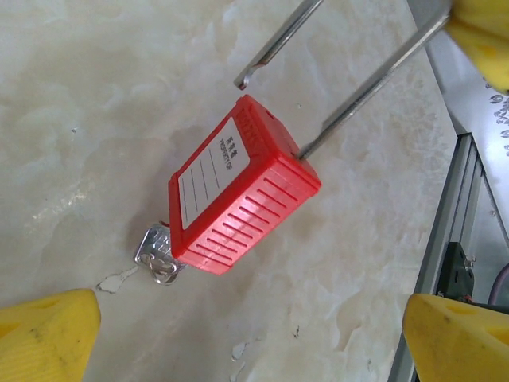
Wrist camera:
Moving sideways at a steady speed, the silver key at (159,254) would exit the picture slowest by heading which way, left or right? right
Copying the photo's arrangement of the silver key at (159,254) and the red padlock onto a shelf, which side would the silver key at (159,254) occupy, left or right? left
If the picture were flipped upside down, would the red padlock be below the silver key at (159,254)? yes
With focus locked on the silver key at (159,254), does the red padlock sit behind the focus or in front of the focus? in front of the focus
